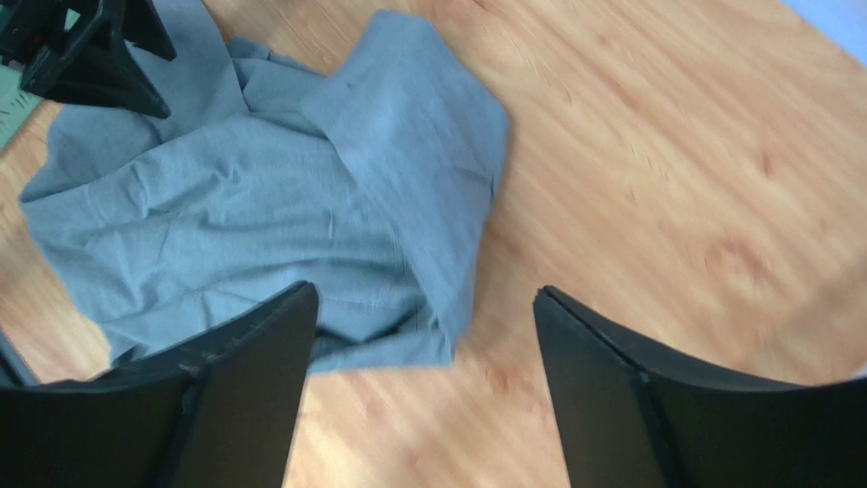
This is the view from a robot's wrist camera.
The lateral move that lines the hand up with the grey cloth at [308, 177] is 96 millimetres left.
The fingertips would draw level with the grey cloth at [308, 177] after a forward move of 181 millimetres.
